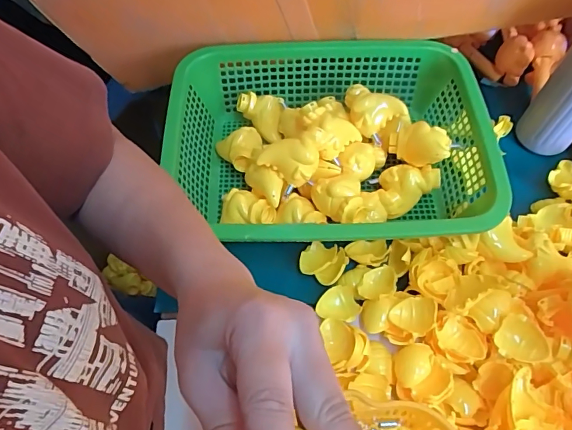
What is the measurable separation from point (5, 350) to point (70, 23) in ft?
1.478

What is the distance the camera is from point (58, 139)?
0.272 metres

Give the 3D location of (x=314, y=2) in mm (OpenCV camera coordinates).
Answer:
(34, -255, 517)

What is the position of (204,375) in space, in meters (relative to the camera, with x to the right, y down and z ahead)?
(-0.037, 0.074, 0.198)

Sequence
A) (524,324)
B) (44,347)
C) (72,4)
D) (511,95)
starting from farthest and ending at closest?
(511,95) → (72,4) → (524,324) → (44,347)

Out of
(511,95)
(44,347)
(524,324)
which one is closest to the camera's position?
(44,347)

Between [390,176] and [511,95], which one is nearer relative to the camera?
[390,176]

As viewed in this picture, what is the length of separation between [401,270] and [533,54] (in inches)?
13.62

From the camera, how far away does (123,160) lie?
0.340 m

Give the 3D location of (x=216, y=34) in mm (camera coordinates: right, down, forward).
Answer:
(-86, -223, 533)

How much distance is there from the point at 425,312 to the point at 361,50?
32.2 centimetres

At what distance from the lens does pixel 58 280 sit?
0.236 metres

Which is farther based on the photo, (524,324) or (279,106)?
(279,106)

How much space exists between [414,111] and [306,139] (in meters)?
0.204

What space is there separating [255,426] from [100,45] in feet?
1.772

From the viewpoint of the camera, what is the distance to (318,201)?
1.513 ft

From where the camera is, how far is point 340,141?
50.1cm

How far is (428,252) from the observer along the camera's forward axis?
0.456 m

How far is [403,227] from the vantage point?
41.5 cm

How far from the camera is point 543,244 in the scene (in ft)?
1.388

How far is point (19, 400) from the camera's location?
0.199m

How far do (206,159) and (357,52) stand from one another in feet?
0.751

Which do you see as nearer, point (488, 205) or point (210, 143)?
point (488, 205)
